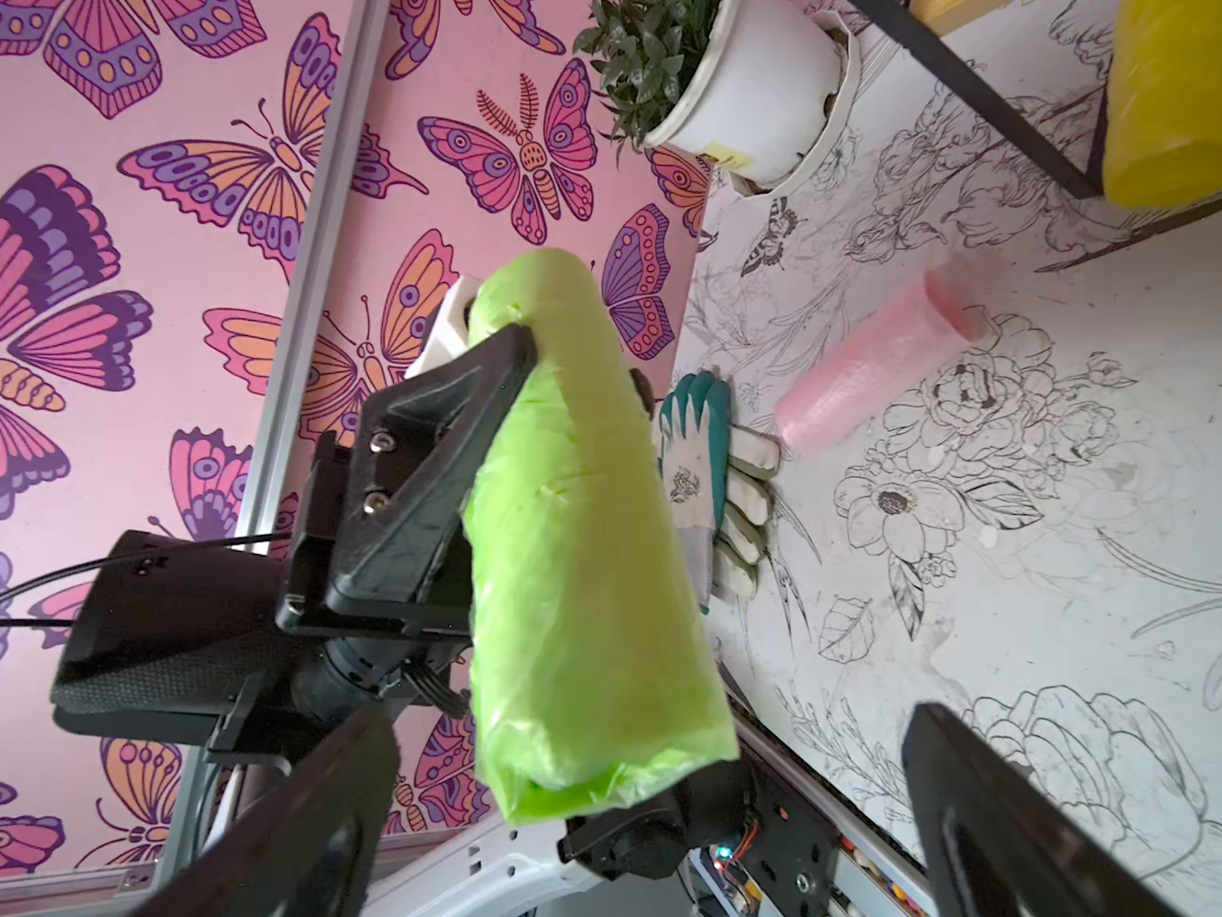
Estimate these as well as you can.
[request] Quick check: width of the loose pink roll at 873,374 (mm)? Tell me briefly.
[reply] About 50 millimetres.
[request] Which of the green roll at 587,536 and the loose pink roll at 873,374 is the camera farther from? Tell me briefly.
[reply] Probably the loose pink roll.
